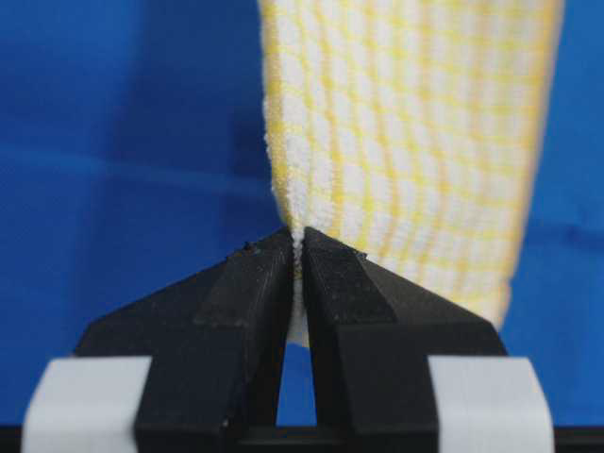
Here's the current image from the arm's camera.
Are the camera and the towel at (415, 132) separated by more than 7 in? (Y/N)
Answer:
Y
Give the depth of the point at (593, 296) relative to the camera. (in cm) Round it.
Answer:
about 26 cm
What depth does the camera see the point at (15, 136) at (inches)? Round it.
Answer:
about 10 in
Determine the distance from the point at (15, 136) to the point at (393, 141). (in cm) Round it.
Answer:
about 15 cm
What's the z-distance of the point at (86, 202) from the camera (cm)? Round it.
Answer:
about 25 cm
